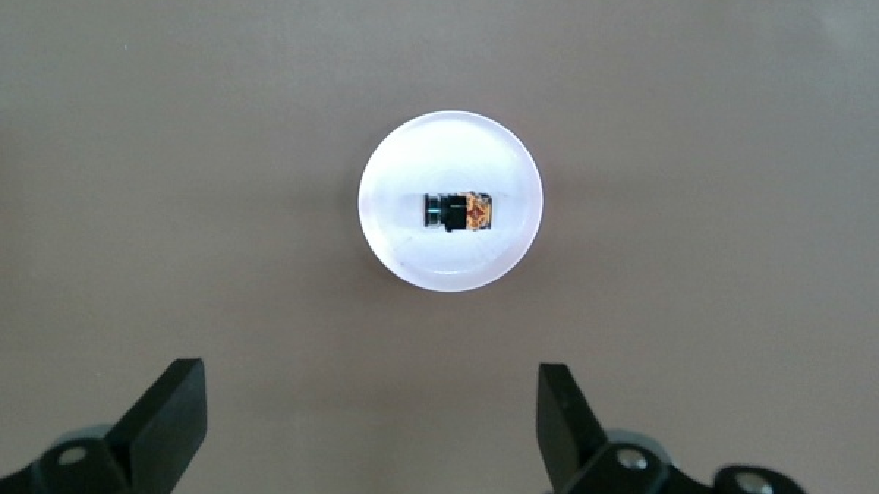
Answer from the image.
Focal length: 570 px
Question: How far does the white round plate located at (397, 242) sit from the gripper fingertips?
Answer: 0.427 meters.

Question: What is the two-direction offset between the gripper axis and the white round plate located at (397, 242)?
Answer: 0.002 meters to the left and 0.064 meters down.

